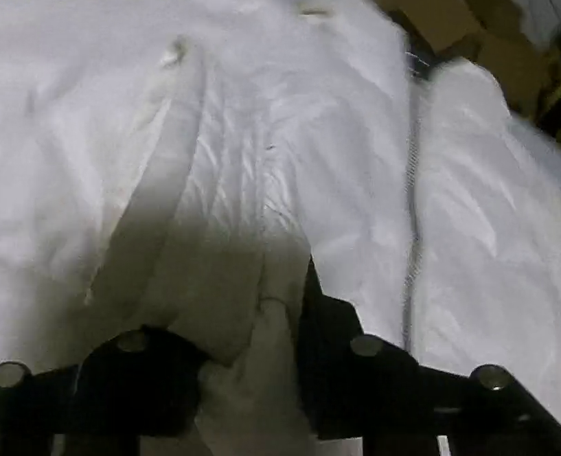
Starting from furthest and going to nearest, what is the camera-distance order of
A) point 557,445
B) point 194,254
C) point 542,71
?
point 542,71, point 194,254, point 557,445

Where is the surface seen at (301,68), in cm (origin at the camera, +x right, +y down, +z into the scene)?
(1.3, -9.0, 23.3)

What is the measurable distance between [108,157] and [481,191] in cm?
21.3

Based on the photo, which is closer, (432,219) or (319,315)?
(319,315)

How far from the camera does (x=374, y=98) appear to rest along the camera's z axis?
0.242m

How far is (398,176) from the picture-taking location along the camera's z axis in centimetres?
22.2

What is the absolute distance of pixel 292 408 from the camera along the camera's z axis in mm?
96

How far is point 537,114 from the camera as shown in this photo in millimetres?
1390

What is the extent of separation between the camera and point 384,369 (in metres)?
0.079

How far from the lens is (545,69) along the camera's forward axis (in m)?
1.315

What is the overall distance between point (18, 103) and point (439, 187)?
0.751ft

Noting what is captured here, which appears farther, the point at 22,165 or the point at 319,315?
the point at 22,165

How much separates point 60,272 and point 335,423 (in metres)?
0.112

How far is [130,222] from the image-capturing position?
123mm

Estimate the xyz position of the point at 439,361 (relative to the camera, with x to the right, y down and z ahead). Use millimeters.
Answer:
(71, 62, 179)

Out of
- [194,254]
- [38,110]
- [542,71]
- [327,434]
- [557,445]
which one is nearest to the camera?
[557,445]

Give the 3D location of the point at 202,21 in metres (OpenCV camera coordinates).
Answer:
(-0.045, -0.121, 0.230)

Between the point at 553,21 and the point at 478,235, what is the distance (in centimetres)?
195.1

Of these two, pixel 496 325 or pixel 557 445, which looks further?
pixel 496 325

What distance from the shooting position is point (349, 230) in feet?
0.624

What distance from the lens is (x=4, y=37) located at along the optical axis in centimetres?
18.0

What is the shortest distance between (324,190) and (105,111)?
0.107 m

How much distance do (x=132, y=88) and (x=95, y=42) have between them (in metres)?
0.043
